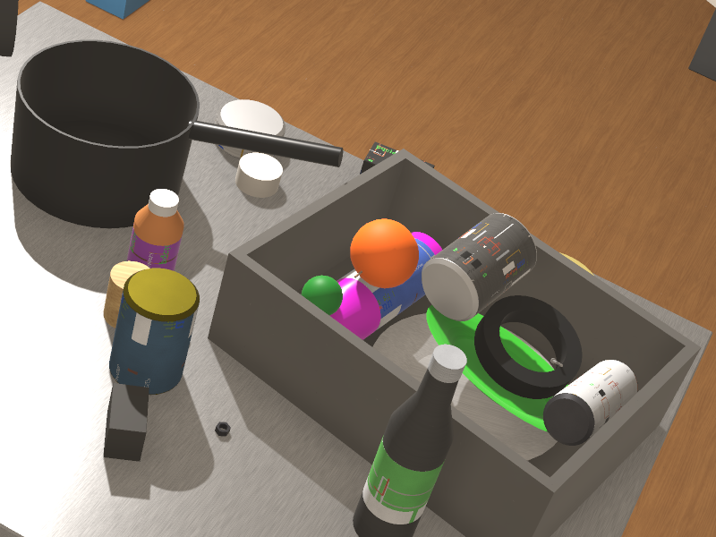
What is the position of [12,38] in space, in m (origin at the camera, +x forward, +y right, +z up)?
(1.135, -0.260, 0.172)

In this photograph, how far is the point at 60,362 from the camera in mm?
1501

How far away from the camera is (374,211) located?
1.713m

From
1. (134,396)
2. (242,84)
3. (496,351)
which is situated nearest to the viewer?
(134,396)

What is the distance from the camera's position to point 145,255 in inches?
62.24

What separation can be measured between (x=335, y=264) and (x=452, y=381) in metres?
0.436

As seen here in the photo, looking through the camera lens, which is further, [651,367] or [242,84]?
[242,84]

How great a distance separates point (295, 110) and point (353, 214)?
1746 millimetres

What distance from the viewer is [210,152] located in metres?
1.817

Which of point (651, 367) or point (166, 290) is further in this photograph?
point (651, 367)

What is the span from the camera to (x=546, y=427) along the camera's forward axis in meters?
1.476

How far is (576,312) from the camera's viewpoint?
1.637 meters

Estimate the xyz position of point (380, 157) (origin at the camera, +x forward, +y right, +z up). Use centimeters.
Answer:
(180.4, 2.7, 13.3)

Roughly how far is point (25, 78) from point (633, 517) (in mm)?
1483

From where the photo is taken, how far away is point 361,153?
3322mm

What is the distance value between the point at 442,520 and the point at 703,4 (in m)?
3.087

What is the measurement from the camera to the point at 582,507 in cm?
152.7
